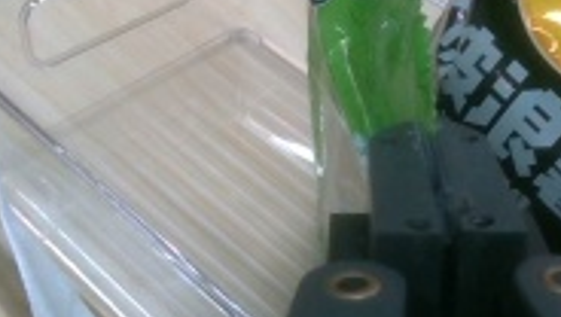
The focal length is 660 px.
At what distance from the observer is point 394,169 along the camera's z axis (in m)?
0.10

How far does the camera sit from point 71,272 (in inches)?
9.61

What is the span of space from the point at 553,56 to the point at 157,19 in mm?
193

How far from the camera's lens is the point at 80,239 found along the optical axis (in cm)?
25.2

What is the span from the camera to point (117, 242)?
0.25 meters

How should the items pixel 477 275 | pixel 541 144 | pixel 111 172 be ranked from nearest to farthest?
1. pixel 477 275
2. pixel 541 144
3. pixel 111 172

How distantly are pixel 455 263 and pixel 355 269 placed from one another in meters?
0.01

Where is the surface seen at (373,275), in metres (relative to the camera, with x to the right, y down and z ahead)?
(0.011, 0.013, 0.074)

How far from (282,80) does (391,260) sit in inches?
9.81

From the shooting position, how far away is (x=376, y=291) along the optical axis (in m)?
0.07

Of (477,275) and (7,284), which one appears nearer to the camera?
(477,275)

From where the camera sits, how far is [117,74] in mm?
295

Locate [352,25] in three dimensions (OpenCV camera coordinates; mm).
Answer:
(16, -29, 142)

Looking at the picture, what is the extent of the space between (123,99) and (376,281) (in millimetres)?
245

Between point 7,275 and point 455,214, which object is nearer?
point 455,214

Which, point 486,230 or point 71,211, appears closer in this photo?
point 486,230

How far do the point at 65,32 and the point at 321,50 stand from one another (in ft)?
0.44

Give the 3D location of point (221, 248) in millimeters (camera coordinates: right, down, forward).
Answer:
(-22, 34, 260)

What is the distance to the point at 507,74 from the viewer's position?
0.15 metres

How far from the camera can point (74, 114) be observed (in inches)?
11.41

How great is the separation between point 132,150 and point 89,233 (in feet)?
0.14

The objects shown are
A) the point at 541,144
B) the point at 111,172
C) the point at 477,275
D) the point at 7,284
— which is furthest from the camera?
the point at 111,172

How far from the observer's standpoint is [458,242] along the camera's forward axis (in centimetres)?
7.9
